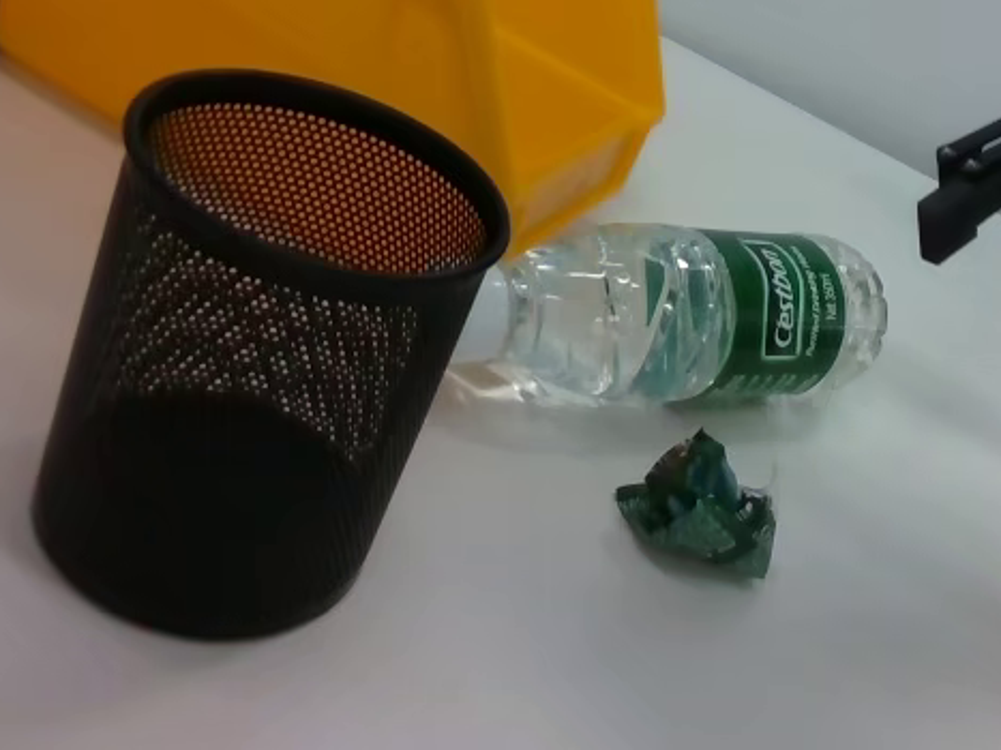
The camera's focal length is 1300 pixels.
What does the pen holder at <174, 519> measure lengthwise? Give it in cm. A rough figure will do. 13 centimeters
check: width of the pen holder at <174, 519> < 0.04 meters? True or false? false
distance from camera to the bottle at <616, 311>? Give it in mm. 415 millimeters
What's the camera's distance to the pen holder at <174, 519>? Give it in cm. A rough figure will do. 28 centimeters
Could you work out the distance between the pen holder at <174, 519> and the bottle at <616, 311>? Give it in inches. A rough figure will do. 7 inches
